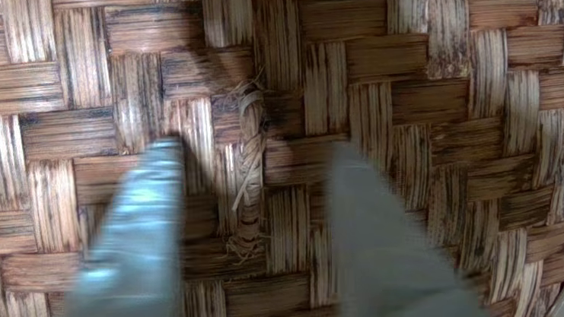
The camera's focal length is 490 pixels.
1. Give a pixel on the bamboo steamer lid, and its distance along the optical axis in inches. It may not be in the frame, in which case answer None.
(210, 106), 6 inches
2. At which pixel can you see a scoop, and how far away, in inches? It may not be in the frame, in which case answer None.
None
